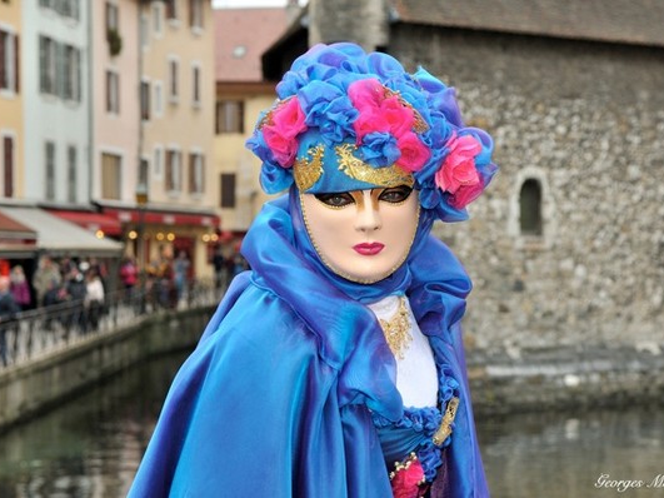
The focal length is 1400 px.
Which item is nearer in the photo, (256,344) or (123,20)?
(256,344)

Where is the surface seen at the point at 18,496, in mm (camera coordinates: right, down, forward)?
(-2826, 2224, 12610)

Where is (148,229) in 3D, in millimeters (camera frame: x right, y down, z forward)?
(-4749, -501, 36171)

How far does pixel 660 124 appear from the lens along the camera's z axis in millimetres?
18315

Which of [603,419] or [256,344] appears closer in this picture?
[256,344]

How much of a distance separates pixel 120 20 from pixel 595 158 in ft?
63.7

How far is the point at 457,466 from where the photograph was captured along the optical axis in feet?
12.0

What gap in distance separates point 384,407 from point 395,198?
0.55 metres

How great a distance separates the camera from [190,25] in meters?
39.4

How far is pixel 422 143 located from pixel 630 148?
49.2ft

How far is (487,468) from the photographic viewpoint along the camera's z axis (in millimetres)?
13433

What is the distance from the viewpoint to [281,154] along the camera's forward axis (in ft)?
11.6

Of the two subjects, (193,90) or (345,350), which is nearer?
(345,350)

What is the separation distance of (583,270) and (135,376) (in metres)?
8.09

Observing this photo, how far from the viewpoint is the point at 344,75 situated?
353 centimetres

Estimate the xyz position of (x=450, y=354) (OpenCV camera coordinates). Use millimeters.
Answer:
(316, 281, 3726)

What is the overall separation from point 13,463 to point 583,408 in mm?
7220

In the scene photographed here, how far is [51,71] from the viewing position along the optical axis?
3010 cm

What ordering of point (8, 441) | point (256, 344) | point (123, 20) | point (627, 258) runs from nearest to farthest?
point (256, 344), point (8, 441), point (627, 258), point (123, 20)

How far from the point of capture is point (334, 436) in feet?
10.9

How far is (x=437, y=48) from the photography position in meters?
16.5

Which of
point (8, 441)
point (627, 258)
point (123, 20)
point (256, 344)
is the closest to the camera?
point (256, 344)

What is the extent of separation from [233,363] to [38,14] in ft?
88.8
